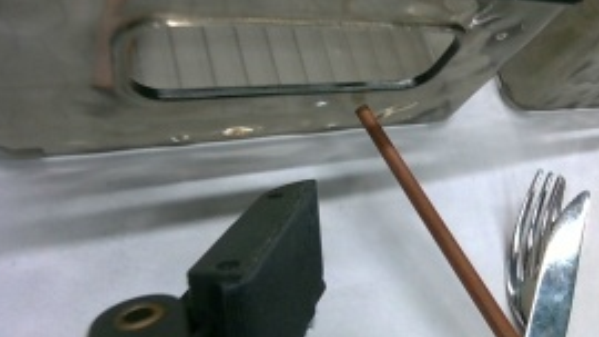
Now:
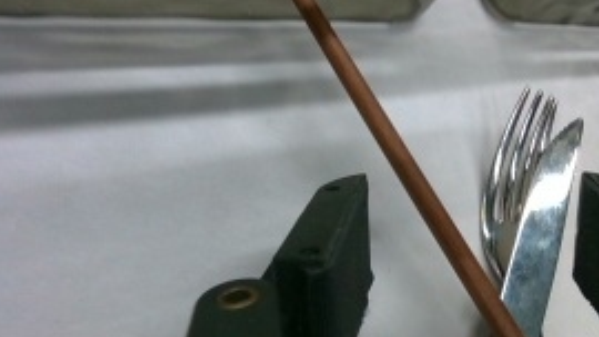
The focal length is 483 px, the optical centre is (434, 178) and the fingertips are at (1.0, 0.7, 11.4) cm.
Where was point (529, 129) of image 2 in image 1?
[543, 202]
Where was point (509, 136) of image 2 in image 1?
[526, 209]
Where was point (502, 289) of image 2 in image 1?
[525, 336]
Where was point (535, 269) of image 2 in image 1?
[552, 319]
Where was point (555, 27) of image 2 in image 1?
[564, 111]
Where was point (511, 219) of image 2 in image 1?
[531, 275]
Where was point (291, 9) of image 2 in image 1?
[355, 122]
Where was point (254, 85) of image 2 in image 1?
[328, 179]
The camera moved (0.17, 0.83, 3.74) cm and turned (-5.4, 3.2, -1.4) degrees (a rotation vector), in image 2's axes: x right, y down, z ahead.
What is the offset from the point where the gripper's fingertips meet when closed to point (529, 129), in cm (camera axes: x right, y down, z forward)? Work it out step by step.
In image 1: (543, 202)
Lens distortion: small
Without the rotation = (543, 202) rotated by (5.4, -3.2, 1.4) degrees = (515, 159)
Disparity in y = 159 - 129 = 30 px
Pixels from centre = 159 - 178 = -19 px
Depth = (focal length × move down - pixels from centre × move ahead) / disparity = (483 × 0.83 - (-19) × 3.74) / 30 = (400.89 - (-71.06)) / 30 = 471.95 / 30 = 15.7 cm
Right of the camera = (x - centre x) × depth / focal length = (529 - 434) × 15.7 / 483 = 3.1 cm
Down from the camera = (y - centre y) × depth / focal length = (129 - 178) × 15.7 / 483 = -1.6 cm
Offset = (right, down, depth) - fingertips = (3.1, -1.6, 15.7) - (1.0, 0.7, 11.4) = (2.1, -2.3, 4.3) cm
Would the fingertips close on that exact spot? no
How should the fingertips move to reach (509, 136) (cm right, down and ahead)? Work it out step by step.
In image 1: (526, 209)
Lens distortion: small
Without the rotation = (526, 209) rotated by (5.4, -3.2, 1.4) degrees = (498, 165)
Disparity in y = 165 - 136 = 29 px
Pixels from centre = 165 - 178 = -13 px
Depth = (focal length × move down - pixels from centre × move ahead) / disparity = (483 × 0.83 - (-13) × 3.74) / 29 = (400.89 - (-48.62)) / 29 = 449.51 / 29 = 15.5 cm
Right of the camera = (x - centre x) × depth / focal length = (509 - 434) × 15.5 / 483 = 2.4 cm
Down from the camera = (y - centre y) × depth / focal length = (136 - 178) × 15.5 / 483 = -1.3 cm
Offset = (right, down, depth) - fingertips = (2.4, -1.3, 15.5) - (1.0, 0.7, 11.4) = (1.4, -2.0, 4.1) cm
Would the fingertips close on that exact spot? no
